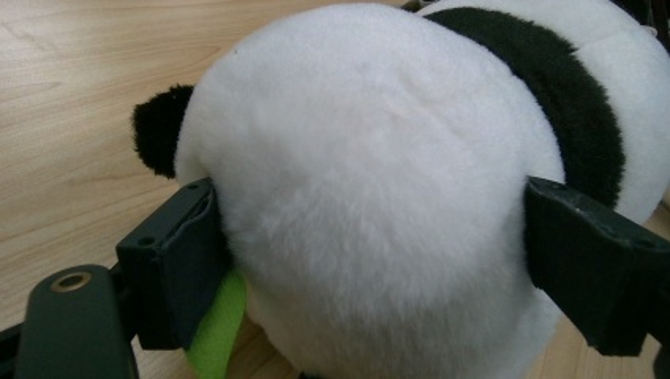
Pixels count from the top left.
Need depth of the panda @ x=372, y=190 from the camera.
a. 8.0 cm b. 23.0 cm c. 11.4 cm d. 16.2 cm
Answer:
a
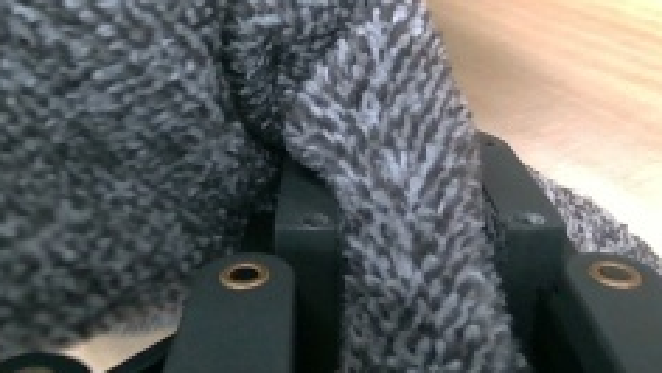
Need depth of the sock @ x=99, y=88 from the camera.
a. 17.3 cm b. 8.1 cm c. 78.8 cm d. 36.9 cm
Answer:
b
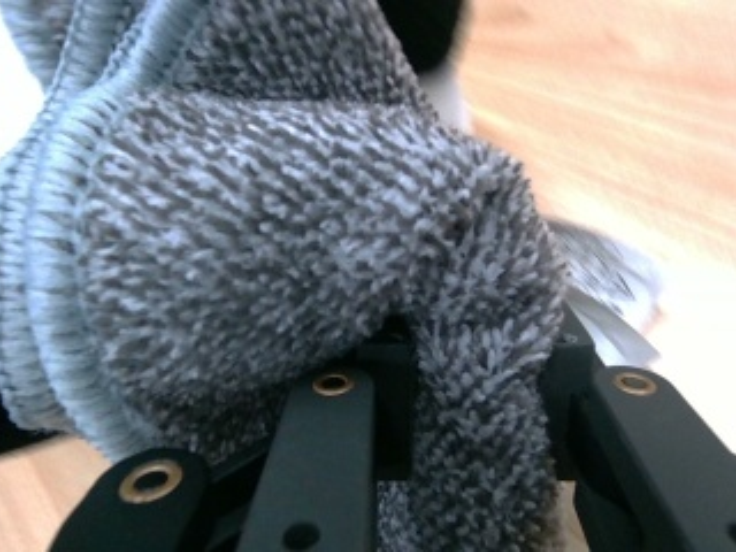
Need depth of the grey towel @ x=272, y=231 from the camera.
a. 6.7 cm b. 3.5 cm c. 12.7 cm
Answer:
a
